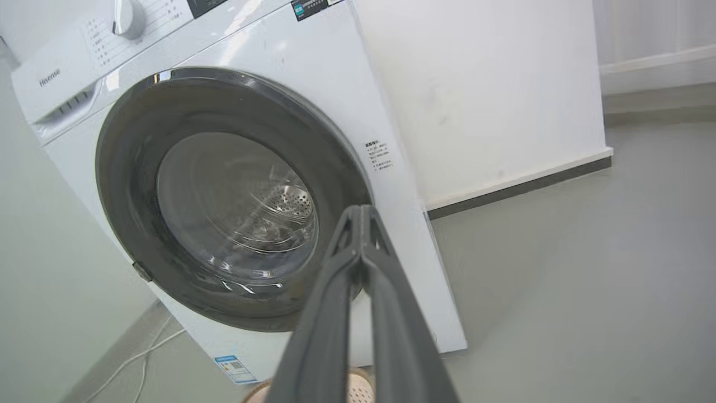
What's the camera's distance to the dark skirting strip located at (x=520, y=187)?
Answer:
104.6cm
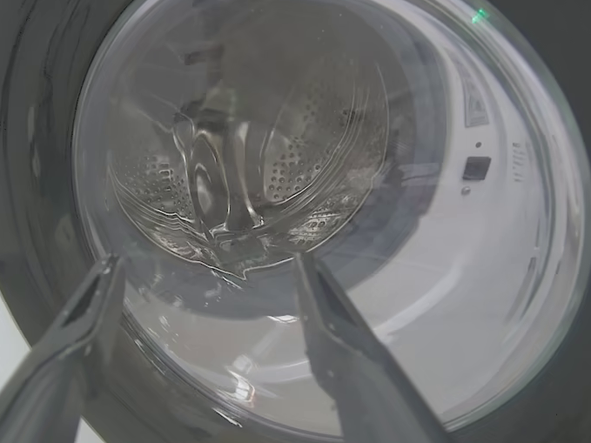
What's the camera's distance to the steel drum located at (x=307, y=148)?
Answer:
43.4cm
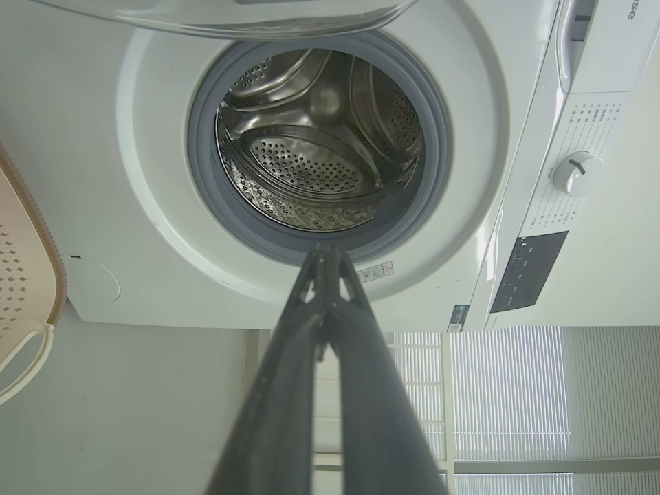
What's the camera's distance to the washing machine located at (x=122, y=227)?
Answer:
50.3cm
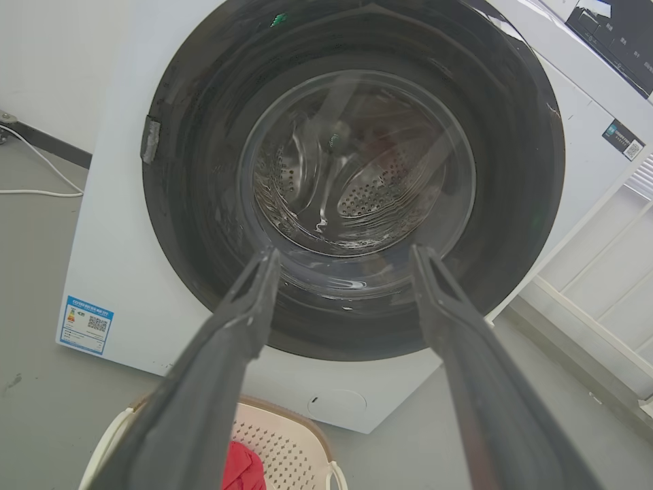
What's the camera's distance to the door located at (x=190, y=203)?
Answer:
41.6cm
